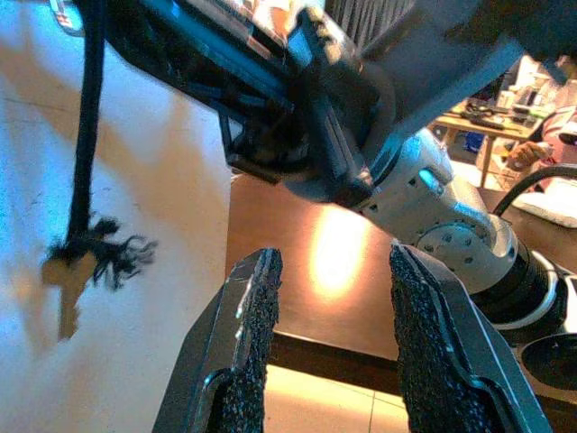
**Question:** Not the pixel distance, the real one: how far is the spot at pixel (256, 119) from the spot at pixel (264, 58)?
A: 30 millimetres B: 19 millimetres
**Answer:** B

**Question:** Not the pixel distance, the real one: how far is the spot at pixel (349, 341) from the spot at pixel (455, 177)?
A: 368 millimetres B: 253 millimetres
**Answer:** B

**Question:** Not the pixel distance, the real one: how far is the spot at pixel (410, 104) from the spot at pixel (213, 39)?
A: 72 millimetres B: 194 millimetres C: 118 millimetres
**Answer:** A

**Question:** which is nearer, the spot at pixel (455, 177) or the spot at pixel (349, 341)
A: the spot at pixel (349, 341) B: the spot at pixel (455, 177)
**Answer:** B

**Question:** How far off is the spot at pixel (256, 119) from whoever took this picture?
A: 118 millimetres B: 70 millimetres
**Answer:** A

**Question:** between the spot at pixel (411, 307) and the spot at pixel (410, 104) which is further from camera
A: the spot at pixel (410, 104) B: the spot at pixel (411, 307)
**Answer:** A

